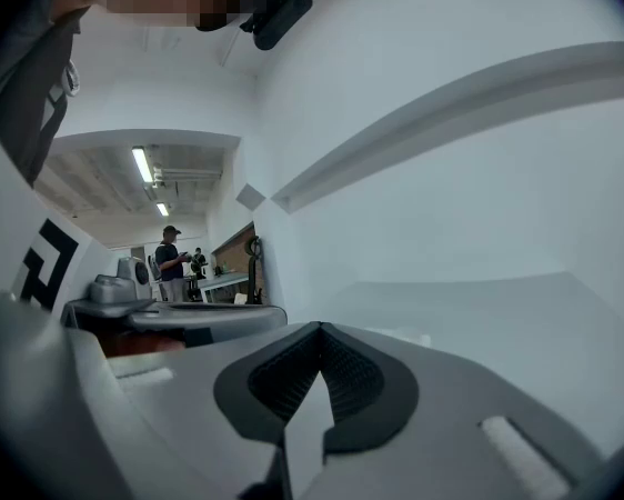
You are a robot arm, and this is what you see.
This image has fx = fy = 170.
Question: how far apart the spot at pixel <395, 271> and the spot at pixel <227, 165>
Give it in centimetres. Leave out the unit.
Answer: 326.0

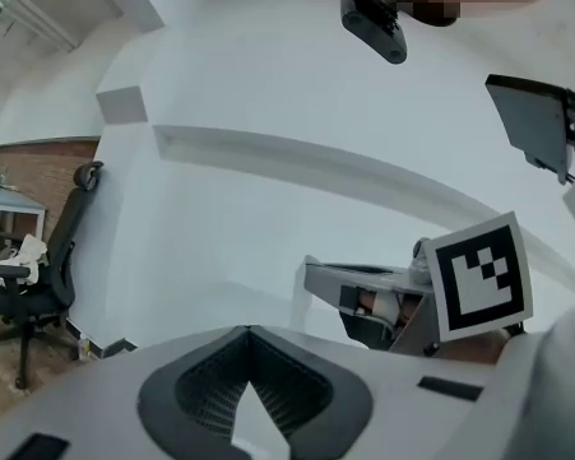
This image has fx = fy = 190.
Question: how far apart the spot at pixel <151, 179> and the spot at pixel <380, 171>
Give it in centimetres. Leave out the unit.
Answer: 125.7

